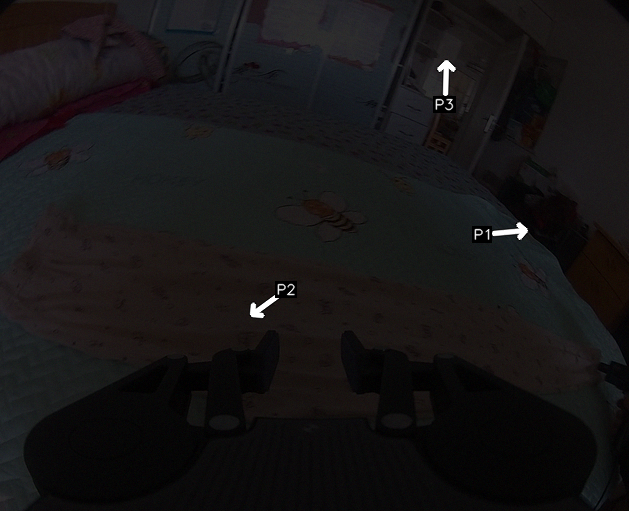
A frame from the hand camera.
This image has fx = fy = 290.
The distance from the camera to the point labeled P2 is 27.1 centimeters.
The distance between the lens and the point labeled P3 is 212.9 centimeters.
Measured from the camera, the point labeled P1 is 86.8 centimeters away.
